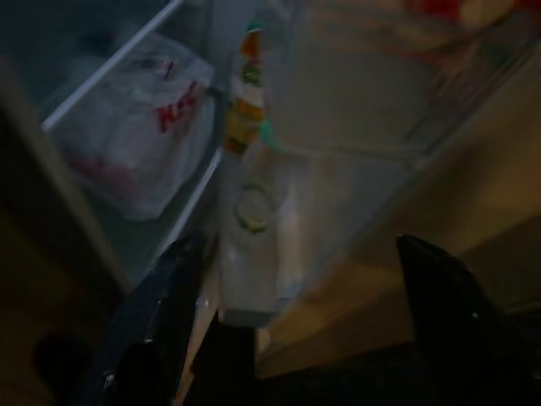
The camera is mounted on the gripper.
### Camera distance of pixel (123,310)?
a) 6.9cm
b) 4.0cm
a

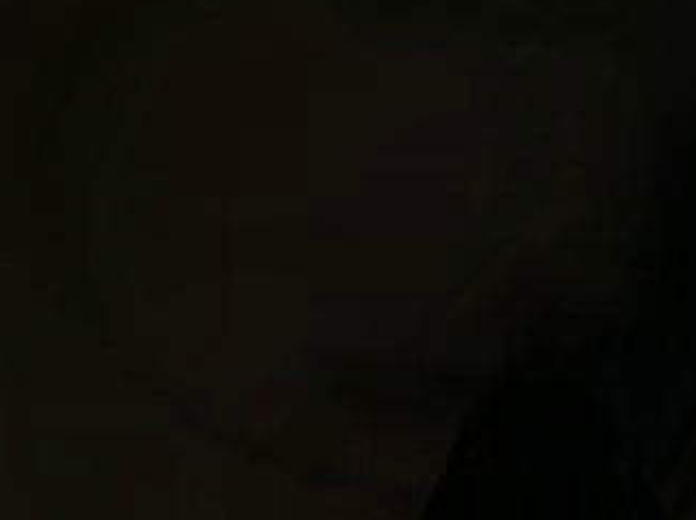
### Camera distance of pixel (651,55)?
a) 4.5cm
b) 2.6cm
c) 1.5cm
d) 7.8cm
d

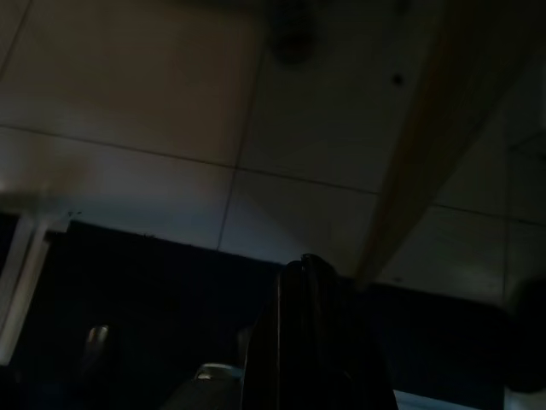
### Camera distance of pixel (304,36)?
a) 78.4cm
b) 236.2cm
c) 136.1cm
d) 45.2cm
a

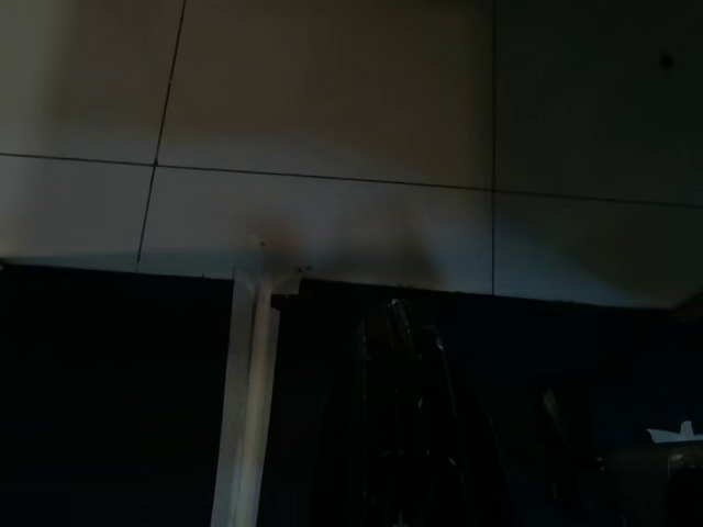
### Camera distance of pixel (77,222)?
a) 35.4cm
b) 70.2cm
b

